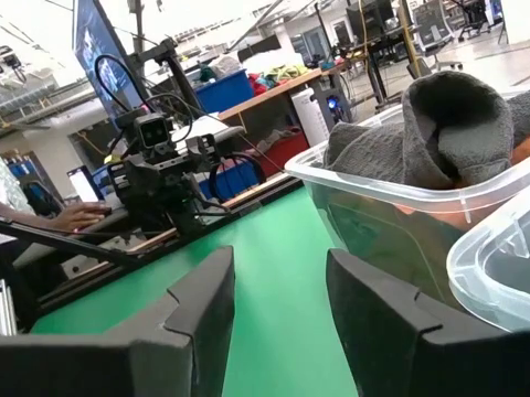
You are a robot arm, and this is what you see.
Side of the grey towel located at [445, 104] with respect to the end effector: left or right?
right
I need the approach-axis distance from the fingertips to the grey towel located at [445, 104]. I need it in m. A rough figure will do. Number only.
0.16
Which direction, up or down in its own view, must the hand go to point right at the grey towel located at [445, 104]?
up
